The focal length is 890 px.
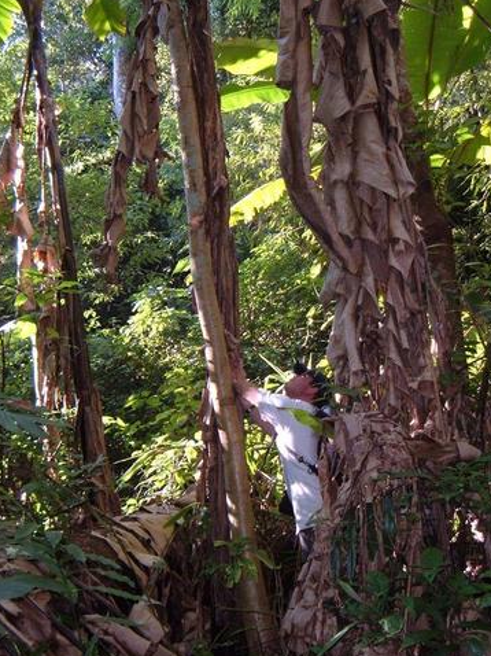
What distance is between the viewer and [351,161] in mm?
3478

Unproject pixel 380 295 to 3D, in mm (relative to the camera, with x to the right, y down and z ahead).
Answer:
(570, -136, 3758)

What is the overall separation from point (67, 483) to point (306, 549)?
108 cm

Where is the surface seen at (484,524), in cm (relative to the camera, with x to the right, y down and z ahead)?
(79, 65, 294)

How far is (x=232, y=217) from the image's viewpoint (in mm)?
6585

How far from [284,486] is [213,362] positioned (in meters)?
0.88

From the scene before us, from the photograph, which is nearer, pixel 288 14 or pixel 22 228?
pixel 288 14

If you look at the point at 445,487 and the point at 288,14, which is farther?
the point at 288,14

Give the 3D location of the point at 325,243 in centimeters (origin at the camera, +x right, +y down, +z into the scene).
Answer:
(31, -33, 346)

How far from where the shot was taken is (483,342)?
3.68m

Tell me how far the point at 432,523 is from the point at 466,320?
2.14m

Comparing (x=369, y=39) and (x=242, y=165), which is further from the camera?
(x=242, y=165)

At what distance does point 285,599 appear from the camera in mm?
4207

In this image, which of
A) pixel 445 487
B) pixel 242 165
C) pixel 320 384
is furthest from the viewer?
pixel 242 165

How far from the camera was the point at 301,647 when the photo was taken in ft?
9.94

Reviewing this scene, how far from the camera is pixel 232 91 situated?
5636 mm

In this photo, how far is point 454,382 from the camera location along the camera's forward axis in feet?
11.6

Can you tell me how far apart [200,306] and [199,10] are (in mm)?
1506

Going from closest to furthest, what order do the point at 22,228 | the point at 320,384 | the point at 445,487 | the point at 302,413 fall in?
the point at 445,487 → the point at 302,413 → the point at 320,384 → the point at 22,228

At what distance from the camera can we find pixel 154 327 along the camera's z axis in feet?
27.7

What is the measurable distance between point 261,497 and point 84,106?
34.2 feet

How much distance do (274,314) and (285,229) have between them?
30.6 inches

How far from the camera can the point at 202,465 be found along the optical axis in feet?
13.8
